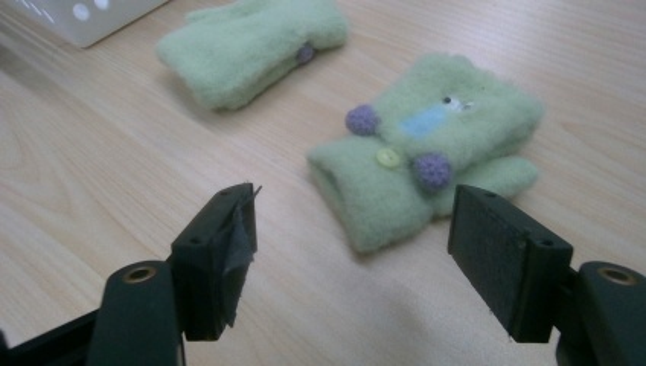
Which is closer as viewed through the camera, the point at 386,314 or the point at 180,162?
the point at 386,314

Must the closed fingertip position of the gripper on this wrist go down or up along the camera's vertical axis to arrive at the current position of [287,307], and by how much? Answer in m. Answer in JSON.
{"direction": "down", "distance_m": 0.043}

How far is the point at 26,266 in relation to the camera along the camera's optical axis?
0.146 metres

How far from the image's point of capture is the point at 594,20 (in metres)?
0.227

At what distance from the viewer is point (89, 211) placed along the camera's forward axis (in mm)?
160

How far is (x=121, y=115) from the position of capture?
19.3cm

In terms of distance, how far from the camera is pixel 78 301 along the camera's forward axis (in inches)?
5.40

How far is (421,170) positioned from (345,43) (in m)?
0.118

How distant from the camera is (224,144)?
0.179m

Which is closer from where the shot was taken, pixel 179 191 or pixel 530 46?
pixel 179 191

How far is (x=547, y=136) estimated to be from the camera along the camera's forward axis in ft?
0.573

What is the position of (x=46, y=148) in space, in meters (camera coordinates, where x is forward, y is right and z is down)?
(0.181, -0.152, -0.019)

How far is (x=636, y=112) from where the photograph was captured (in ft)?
0.599

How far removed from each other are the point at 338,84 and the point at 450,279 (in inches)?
4.94

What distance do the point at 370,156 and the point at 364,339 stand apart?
7.9 centimetres

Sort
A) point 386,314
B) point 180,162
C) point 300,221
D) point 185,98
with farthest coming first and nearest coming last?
1. point 185,98
2. point 180,162
3. point 300,221
4. point 386,314

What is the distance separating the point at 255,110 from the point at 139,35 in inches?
4.65

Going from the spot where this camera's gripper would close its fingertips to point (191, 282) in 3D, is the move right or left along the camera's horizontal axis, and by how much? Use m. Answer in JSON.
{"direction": "left", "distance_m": 0.035}

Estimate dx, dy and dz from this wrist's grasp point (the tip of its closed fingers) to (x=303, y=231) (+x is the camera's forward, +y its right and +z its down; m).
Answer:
(0.038, -0.017, 0.015)

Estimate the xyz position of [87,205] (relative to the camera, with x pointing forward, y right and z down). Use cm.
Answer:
(16.1, -11.5, 1.1)

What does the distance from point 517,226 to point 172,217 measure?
0.142 m

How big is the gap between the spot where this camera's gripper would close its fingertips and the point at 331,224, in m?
0.041

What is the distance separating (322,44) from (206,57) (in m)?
0.072

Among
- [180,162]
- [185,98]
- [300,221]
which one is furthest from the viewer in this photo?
[185,98]

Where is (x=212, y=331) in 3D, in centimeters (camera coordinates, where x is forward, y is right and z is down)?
(6.9, -2.3, 3.1)

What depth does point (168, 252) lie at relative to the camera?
14.7 centimetres

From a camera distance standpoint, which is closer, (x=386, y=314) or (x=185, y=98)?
(x=386, y=314)
